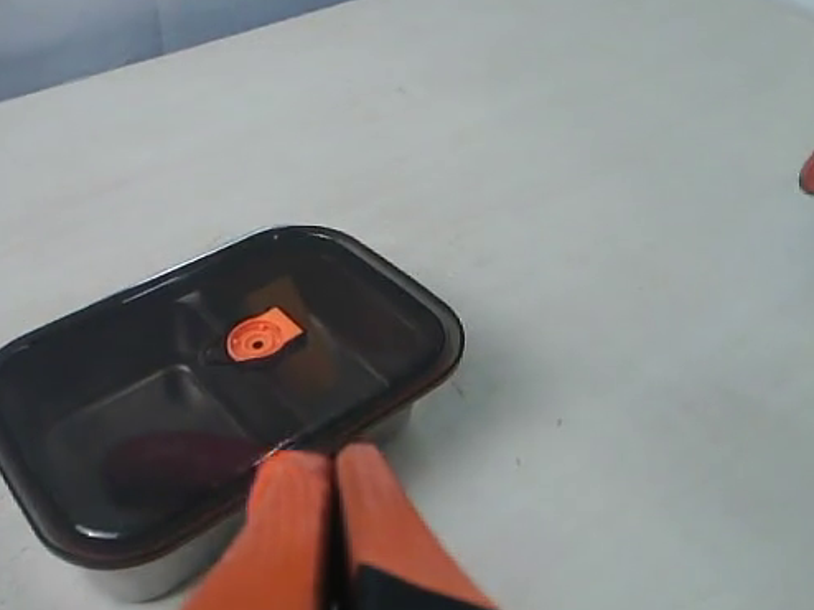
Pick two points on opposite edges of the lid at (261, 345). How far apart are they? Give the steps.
Physical span ≈ 22.5 cm
Opposite edges: (14, 491), (395, 267)
Span in pixels = √((395 - 14)² + (491 - 267)²) = 442 px
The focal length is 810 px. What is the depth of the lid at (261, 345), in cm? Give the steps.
Distance = focal length × physical span / span in pixels = 810 × 22.5 / 442 = 41.2 cm
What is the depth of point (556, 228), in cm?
60.1
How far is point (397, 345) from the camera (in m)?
0.427
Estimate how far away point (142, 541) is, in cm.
33.3
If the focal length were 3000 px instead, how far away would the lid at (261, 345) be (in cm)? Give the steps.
Distance = focal length × physical span / span in pixels = 3000 × 22.5 / 442 = 152.7 cm
